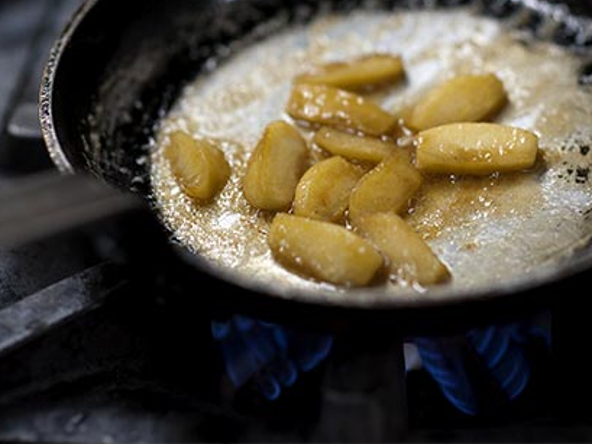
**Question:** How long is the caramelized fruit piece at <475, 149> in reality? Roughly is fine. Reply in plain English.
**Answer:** Estimated 2 inches.

